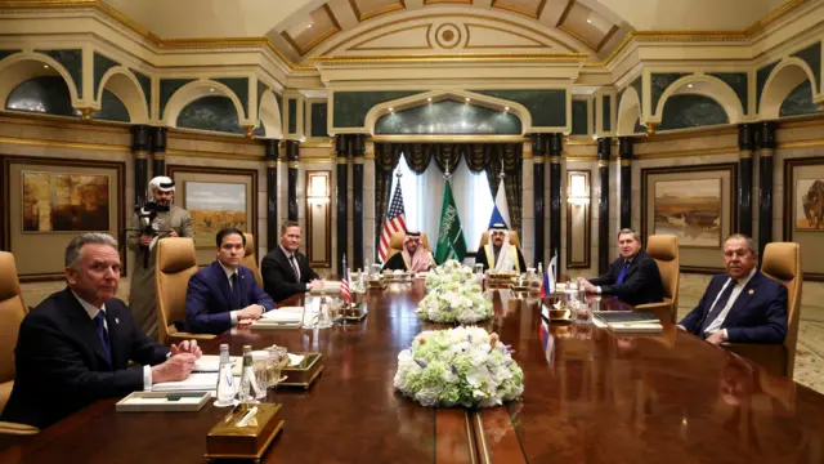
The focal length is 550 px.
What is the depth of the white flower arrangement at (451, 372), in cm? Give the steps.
Opposite edges: (393, 377), (523, 376)
True size ~ 38.6 cm
Size in the image = sqrt((523 - 393)**2 + (377 - 376)**2) = 130 px
Distance from the camera = focal length * true size / size in the image = 550 * 38.6 / 130 = 163.3 cm
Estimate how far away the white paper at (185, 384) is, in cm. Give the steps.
Opposite edges: (152, 385), (216, 386)
True size ~ 21.2 cm
Size in the image = sqrt((216 - 152)**2 + (386 - 385)**2) = 64 px
Distance from the camera = focal length * true size / size in the image = 550 * 21.2 / 64 = 182.2 cm
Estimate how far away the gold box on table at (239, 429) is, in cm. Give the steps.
Opposite edges: (207, 433), (279, 433)
True size ~ 16.6 cm
Size in the image = 279 - 207 = 72 px
Distance from the camera = focal length * true size / size in the image = 550 * 16.6 / 72 = 126.8 cm
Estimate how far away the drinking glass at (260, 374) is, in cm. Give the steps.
Opposite edges: (259, 350), (259, 399)
True size ~ 15.1 cm
Size in the image = 399 - 350 = 49 px
Distance from the camera = focal length * true size / size in the image = 550 * 15.1 / 49 = 169.5 cm
